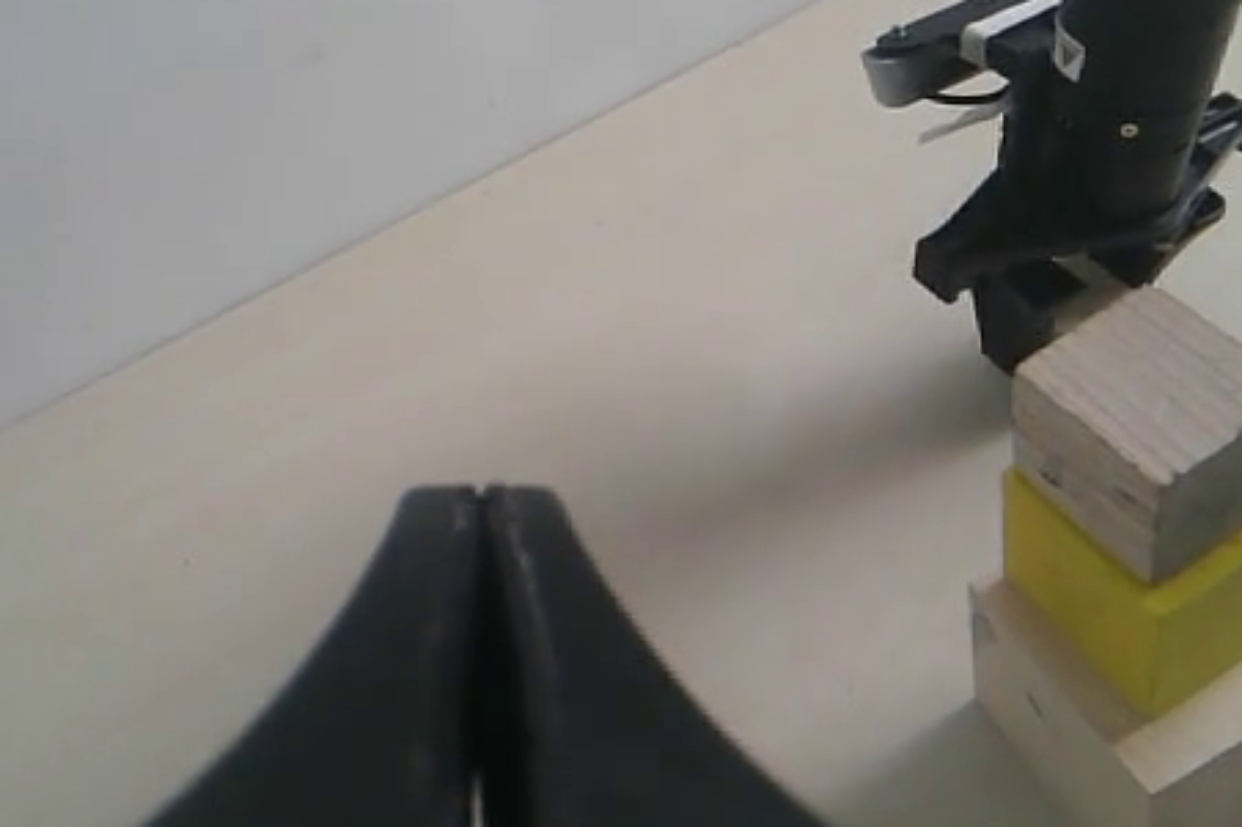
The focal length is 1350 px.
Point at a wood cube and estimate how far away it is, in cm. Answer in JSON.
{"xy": [1158, 427], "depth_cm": 34.8}
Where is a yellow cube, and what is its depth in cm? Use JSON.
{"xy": [1163, 638], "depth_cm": 37.3}
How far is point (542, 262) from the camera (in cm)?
72.2
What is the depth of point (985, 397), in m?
0.59
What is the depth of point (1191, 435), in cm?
34.4
